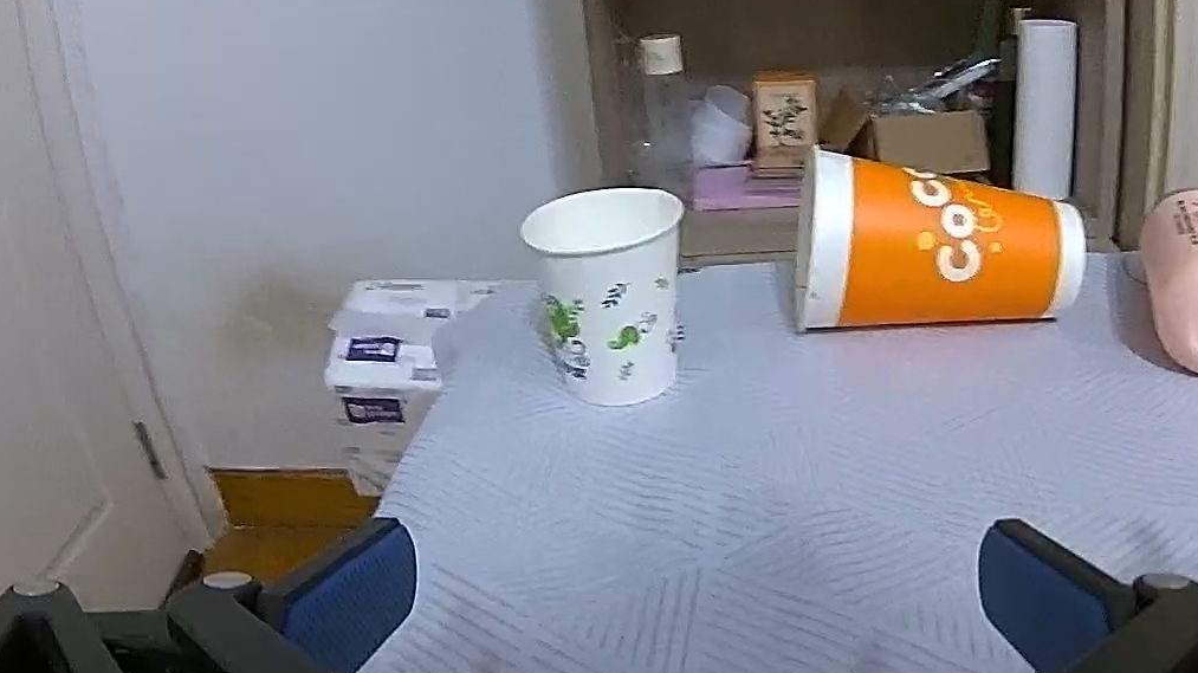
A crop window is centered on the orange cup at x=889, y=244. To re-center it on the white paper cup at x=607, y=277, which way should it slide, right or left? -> left
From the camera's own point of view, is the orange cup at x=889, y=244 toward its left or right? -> right
